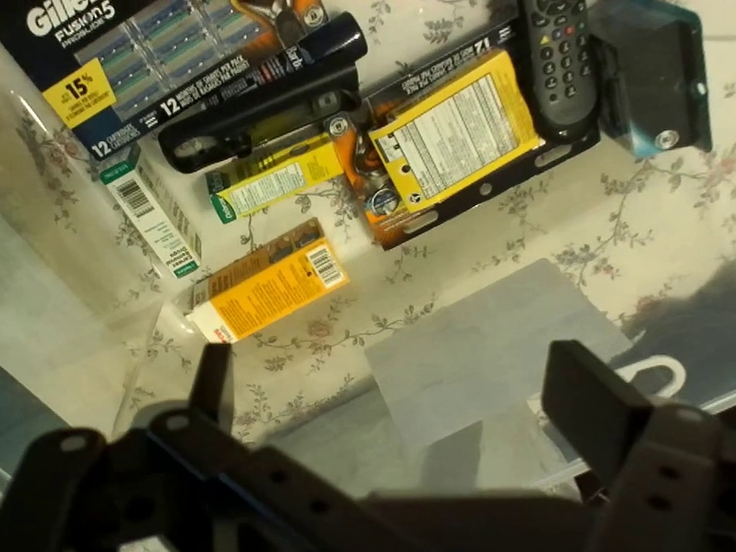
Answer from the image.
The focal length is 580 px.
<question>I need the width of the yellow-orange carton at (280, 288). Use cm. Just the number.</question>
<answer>6.3</answer>
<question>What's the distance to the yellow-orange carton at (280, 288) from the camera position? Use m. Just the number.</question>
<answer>0.499</answer>
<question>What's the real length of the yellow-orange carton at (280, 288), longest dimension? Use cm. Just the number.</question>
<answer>13.4</answer>
